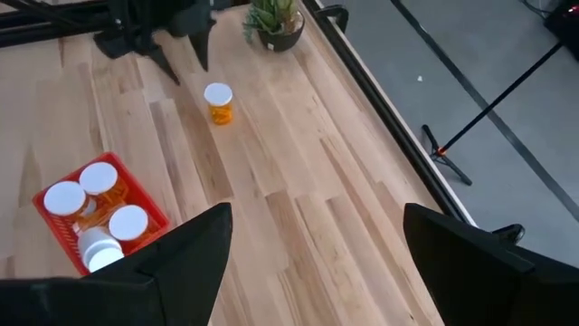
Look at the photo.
To line the white cap at pixel x=99, y=176 up with the gripper, the robot's other arm would have to move it in this image to the right.
The displacement taking the basket at pixel x=59, y=223 to the white cap at pixel x=99, y=176, expressed in the camera's left/right, up/down and forward/back, is 0.061 m right, 0.061 m up and 0.012 m back.
